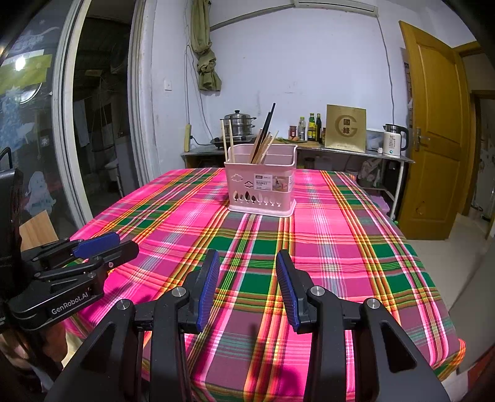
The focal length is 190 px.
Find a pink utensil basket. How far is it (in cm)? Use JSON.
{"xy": [258, 189], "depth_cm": 38.4}
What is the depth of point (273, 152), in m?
0.428
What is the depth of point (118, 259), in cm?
13.5
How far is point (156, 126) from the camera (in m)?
1.153
